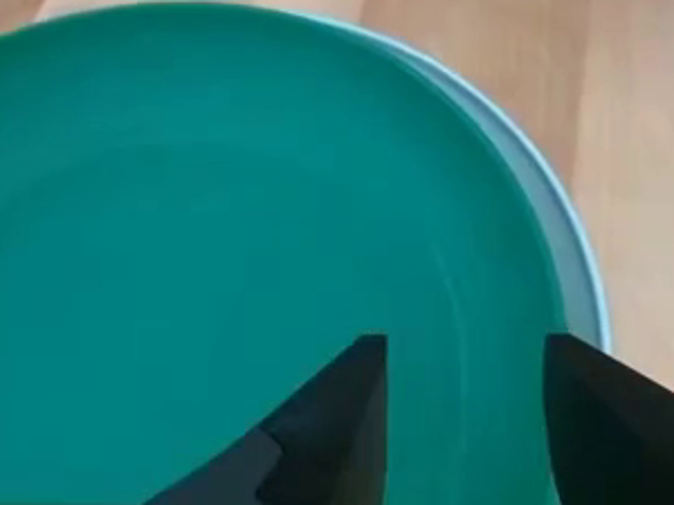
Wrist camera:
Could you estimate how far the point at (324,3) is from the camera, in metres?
Roughly 0.315 metres.

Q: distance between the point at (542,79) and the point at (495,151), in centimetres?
My estimate is 7.7 centimetres.

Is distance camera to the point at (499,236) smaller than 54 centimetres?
Yes.

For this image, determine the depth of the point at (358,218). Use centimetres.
The depth is 24.1 centimetres.

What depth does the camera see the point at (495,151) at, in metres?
Roughly 0.223 metres.

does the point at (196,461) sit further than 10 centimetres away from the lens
Yes.

